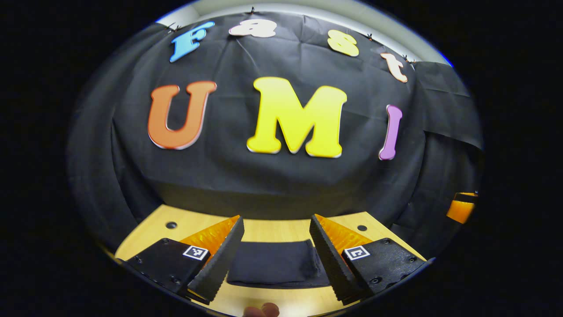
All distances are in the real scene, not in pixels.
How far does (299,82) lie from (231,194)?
48.8 centimetres

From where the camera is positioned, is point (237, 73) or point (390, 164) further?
point (390, 164)

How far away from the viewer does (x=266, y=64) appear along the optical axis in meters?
0.376

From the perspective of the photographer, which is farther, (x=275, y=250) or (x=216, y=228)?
(x=275, y=250)

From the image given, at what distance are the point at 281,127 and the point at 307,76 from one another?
9.41 inches

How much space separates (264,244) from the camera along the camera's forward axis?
0.445m

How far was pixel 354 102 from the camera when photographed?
17.64 inches

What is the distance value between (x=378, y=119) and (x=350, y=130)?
6.88 inches

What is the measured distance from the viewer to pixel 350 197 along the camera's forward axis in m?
0.552

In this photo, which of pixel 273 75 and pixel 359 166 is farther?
pixel 359 166

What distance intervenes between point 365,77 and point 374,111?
0.187m

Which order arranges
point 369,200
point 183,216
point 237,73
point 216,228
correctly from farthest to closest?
point 369,200
point 183,216
point 237,73
point 216,228

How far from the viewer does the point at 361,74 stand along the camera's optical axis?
0.430 metres

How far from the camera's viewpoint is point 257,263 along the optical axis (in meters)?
0.341

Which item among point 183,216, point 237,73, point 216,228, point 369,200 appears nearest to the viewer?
point 216,228

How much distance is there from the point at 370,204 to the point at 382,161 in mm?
258

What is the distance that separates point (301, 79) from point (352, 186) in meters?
0.511

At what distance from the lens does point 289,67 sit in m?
0.388

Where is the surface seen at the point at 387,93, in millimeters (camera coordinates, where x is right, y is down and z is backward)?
(524, -382, -462)

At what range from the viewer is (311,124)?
1.453 feet

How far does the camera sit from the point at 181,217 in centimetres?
45.9

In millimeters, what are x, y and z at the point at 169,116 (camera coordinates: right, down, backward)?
(-391, -178, -356)

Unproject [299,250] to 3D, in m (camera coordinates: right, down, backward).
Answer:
(0.070, 0.375, -0.420)
